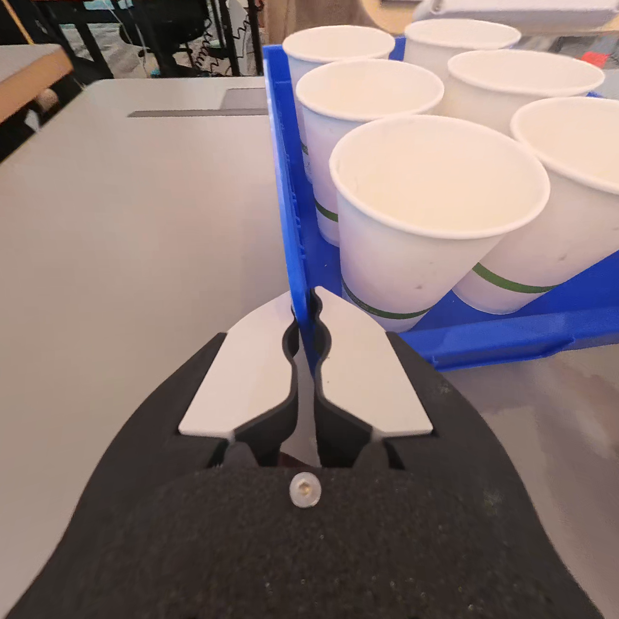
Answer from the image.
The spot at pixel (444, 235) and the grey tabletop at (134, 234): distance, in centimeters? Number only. 29.9
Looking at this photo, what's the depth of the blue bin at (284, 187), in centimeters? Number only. 12.7
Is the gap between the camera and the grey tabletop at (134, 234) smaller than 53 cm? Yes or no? Yes.
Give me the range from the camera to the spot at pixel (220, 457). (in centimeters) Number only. 5.9
